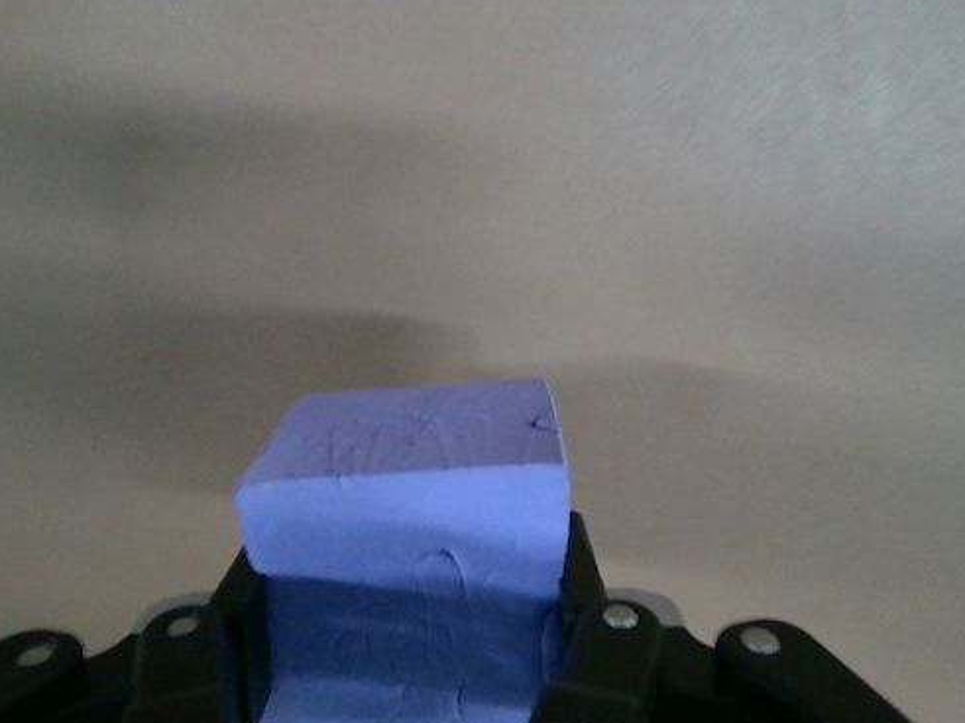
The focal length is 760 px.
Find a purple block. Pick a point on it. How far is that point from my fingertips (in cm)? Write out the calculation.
Where the fingertips would meet: at (422, 545), depth ≈ 16.4 cm
Purple block: at (403, 511), depth ≈ 12.4 cm
Forward = object depth - fingertip depth = 12.4 - 16.4 = -4.0 cm
Right of the fingertips ≈ 0.0 cm
Down from the fingertips ≈ -2.0 cm
Total distance = √(forward² + right² + down²) = √((-4.0)² + 0.0² + (-2.0)²) = 4.5 cm
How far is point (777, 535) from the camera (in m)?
0.25
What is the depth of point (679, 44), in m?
0.22
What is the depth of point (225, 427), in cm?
25.1
